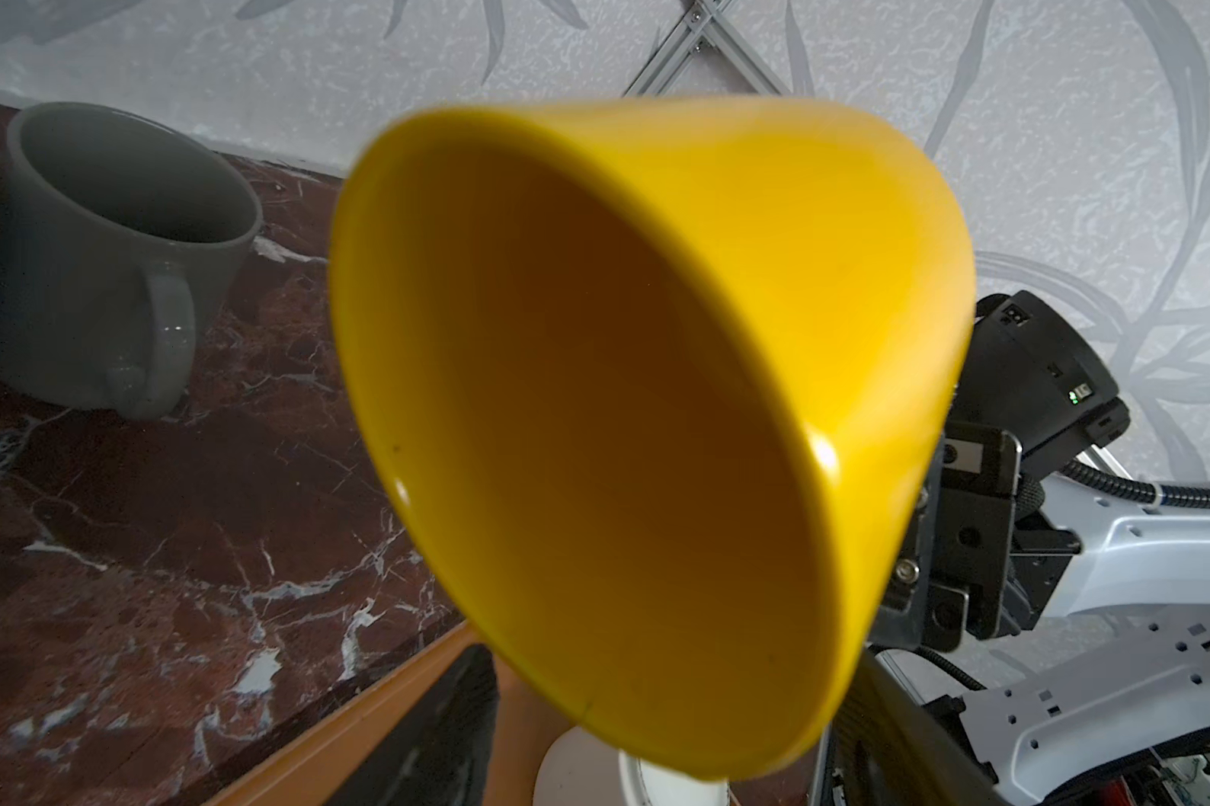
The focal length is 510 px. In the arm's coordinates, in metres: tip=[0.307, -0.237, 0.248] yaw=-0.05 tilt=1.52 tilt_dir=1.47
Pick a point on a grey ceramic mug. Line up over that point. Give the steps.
Grey ceramic mug: pixel (156, 260)
Going straight down, the gripper lands: below the picture
Error right in the picture ~ -0.170 m
Error up in the picture ~ 0.156 m
Picture right, in the arm's axes = (cos(yaw), sin(yaw)) = (cos(-0.05), sin(-0.05)) = (0.999, -0.050)
Picture up, in the arm's axes = (-sin(yaw), cos(yaw)) = (0.050, 0.999)
Move = error right * picture right + error up * picture up = -0.170 * (0.999, -0.050) + 0.156 * (0.050, 0.999) = (-0.162, 0.164) m
New position = tip + move = (0.307, -0.237) + (-0.162, 0.164) = (0.145, -0.073) m
Length of the move = sqrt((-0.162)**2 + 0.164**2) = 0.231 m
Lined up before the move (within 0.02 m)? 0.231 >= 0.02, so no
